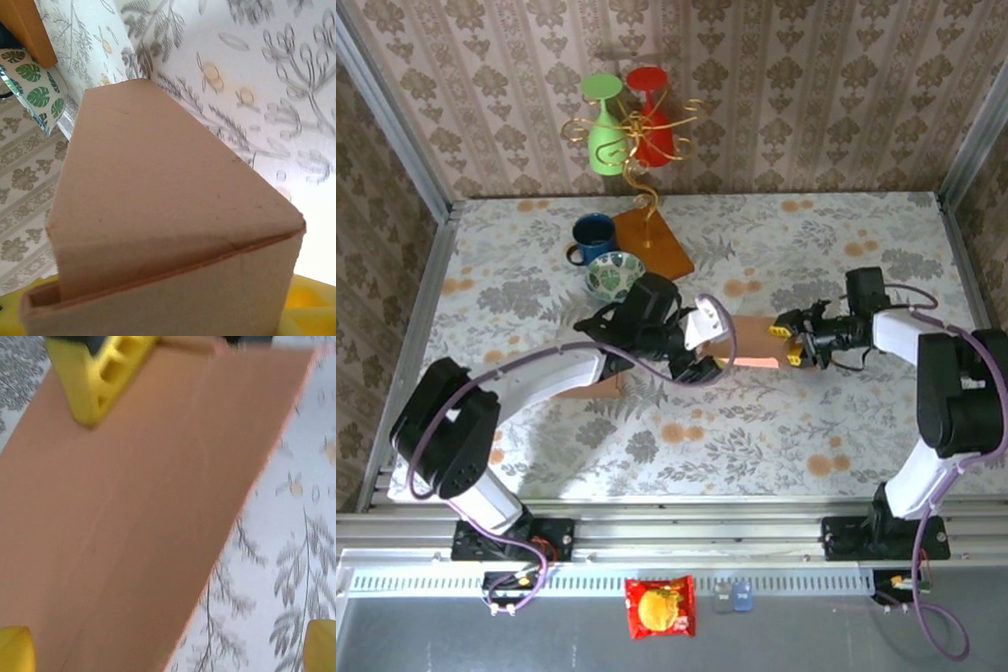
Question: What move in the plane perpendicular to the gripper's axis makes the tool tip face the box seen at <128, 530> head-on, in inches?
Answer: 0.5 inches to the left, 0.1 inches up

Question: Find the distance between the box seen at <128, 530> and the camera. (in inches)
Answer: ~5.4 inches

